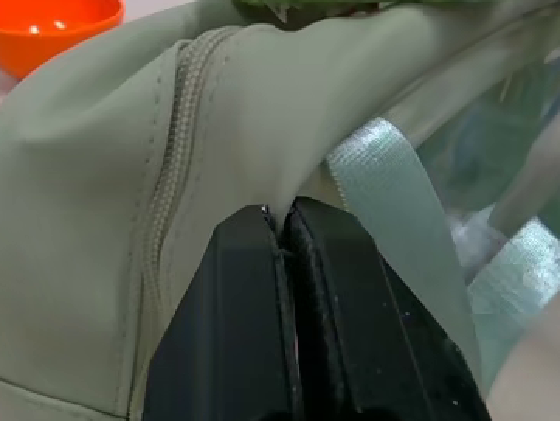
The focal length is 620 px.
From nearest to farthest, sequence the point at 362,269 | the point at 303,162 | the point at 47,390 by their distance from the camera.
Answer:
the point at 362,269 → the point at 303,162 → the point at 47,390

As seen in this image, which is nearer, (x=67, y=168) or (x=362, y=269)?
(x=362, y=269)

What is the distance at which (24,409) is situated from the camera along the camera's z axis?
15.1cm

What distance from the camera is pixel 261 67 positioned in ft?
0.392

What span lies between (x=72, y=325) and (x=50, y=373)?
1.7cm

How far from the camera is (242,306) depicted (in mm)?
68

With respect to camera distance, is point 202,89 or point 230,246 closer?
point 230,246

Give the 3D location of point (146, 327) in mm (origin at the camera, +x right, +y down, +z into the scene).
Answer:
(-29, 26, 133)

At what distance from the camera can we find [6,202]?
0.436 ft

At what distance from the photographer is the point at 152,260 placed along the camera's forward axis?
12.7cm

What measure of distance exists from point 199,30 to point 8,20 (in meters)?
0.373

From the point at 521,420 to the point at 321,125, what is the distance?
19.3cm

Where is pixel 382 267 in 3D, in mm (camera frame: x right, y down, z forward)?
(12, 7, 77)

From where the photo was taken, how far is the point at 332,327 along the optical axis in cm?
6.8

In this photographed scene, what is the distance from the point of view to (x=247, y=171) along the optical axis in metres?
0.112

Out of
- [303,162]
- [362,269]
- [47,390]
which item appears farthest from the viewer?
[47,390]

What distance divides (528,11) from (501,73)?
0.016 m

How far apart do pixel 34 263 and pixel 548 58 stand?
0.154 metres

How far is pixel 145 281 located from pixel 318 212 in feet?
0.167

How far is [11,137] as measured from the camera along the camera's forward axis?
0.130 m

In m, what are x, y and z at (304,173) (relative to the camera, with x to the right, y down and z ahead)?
(0.004, -0.006, 0.106)

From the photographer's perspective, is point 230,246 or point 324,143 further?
point 324,143

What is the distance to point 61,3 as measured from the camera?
0.462m
